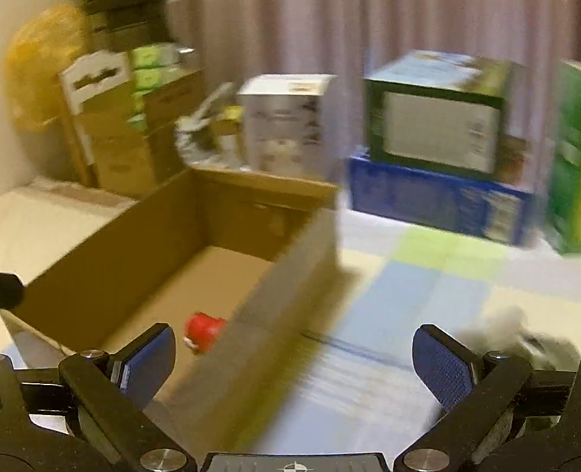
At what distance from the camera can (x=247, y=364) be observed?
370 mm

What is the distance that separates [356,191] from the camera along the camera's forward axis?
0.694 metres

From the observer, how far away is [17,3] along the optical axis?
1.353 m

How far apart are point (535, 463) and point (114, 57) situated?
5.980ft

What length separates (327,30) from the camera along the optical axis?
5.291 ft

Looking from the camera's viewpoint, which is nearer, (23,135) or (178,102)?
(178,102)

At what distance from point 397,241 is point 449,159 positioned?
139mm

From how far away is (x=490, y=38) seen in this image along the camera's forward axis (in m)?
1.333

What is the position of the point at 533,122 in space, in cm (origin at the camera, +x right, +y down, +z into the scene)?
(85.1, -39.5, 137.2)

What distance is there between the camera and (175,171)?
4.733 feet

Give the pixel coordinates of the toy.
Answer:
(205, 329)

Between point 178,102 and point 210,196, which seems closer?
point 210,196

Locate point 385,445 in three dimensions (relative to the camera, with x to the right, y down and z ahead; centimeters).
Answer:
(8.5, 18.9, 36.5)

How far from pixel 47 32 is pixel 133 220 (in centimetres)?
132.5

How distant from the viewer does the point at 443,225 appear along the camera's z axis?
0.642 meters

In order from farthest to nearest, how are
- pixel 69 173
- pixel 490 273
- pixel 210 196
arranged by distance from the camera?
1. pixel 69 173
2. pixel 210 196
3. pixel 490 273

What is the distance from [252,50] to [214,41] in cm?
20.7

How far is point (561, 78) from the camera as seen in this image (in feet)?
1.675
